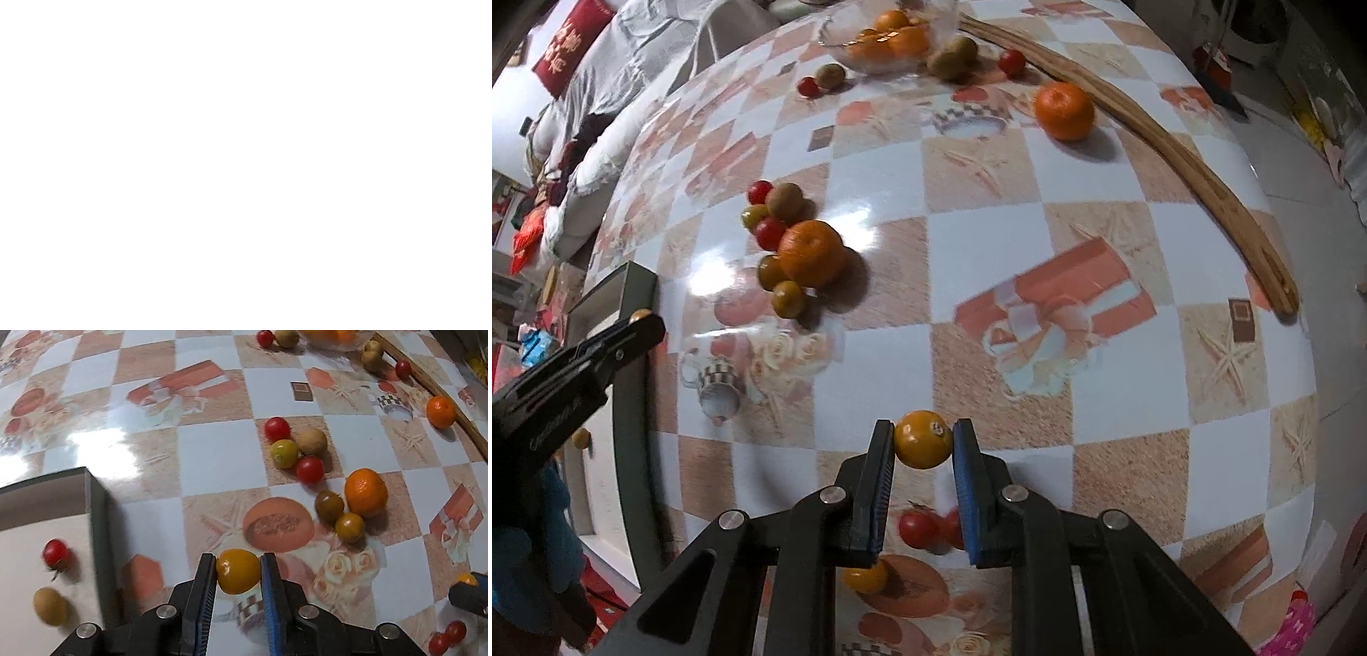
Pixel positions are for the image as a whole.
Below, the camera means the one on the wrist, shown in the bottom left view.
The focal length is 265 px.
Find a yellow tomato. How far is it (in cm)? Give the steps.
Pixel: (238, 571)
Edges: (236, 548), (241, 594)
Span in pixels = √((241 − 236)² + (594 − 548)²) = 46 px
True span ≈ 2.1 cm
Distance = focal length × true span ÷ span in pixels = 265 × 2.1 ÷ 46 = 12.1 cm
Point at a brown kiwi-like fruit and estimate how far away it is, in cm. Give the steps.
Pixel: (312, 441)
Edges: (306, 429), (319, 455)
Span in pixels = √((319 − 306)² + (455 − 429)²) = 29 px
True span ≈ 2.3 cm
Distance = focal length × true span ÷ span in pixels = 265 × 2.3 ÷ 29 = 21.0 cm
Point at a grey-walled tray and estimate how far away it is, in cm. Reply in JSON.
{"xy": [98, 509], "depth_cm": 16.6}
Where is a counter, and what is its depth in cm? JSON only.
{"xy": [149, 439], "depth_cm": 21.1}
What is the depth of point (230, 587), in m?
0.112
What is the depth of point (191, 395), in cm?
23.1
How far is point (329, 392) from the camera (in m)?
0.245
